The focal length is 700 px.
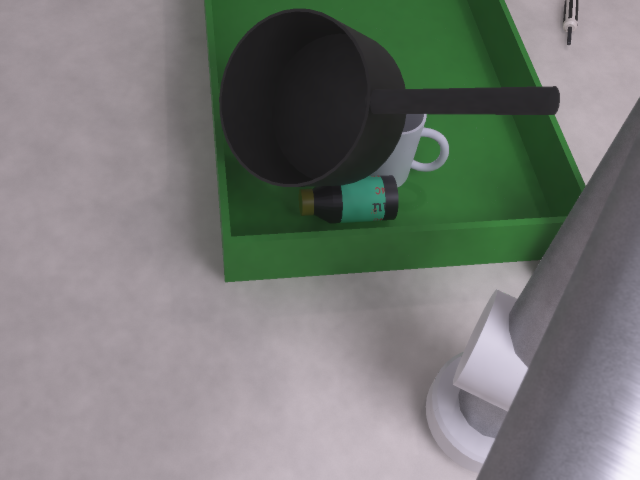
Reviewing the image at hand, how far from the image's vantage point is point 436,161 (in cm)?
80.6

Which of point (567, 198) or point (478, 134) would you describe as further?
point (478, 134)

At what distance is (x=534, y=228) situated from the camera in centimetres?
73.9

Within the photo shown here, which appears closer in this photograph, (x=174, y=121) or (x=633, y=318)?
(x=633, y=318)

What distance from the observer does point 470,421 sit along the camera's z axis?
63.9cm

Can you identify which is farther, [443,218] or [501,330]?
[443,218]

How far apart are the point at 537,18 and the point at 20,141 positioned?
749mm

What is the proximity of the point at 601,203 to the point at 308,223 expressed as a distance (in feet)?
1.32

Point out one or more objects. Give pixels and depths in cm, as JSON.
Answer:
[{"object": "screwdriver", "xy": [570, 18], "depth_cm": 102.3}]

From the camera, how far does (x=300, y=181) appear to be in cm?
73.0

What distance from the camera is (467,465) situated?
2.118ft

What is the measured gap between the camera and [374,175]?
0.81m

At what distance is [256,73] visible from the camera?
745 mm

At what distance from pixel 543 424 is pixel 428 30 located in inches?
32.94

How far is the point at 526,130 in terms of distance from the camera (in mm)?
885

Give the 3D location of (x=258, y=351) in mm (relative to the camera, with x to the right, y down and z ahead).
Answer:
(-62, 112, 703)

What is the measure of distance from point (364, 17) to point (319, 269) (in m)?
0.44

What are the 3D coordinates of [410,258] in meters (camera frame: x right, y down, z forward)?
(0.098, 0.020, 0.756)
